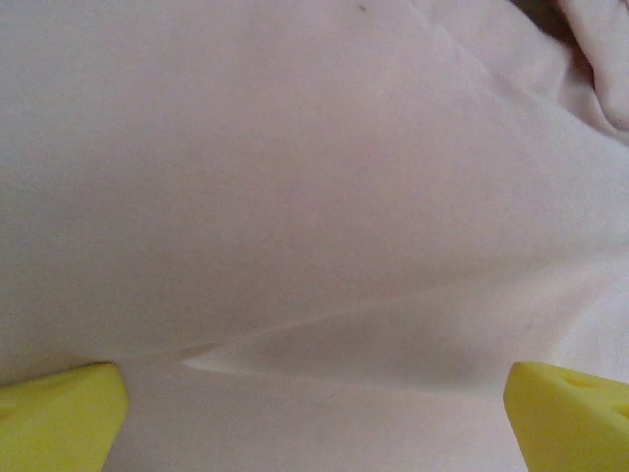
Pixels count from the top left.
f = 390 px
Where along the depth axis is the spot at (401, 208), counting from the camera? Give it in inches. I'd say 4.8 inches.
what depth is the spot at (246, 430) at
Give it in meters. 0.109 meters, roughly.
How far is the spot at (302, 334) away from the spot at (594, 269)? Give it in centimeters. Approximately 14.2 centimeters.
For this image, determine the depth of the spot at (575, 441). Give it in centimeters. Looks like 7.0 centimeters.
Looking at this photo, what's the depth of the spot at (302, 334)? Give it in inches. Somewhere near 4.4 inches.
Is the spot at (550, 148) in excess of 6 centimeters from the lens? yes
